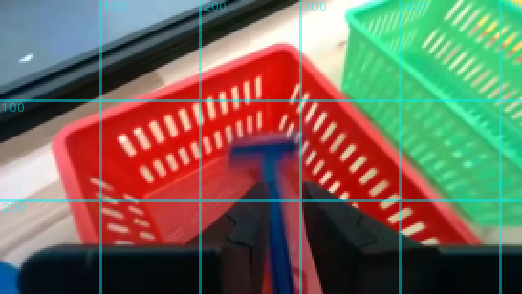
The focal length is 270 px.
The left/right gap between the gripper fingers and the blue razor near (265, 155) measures 0.4 inches to the left.
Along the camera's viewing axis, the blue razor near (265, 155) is 5.8 inches out.
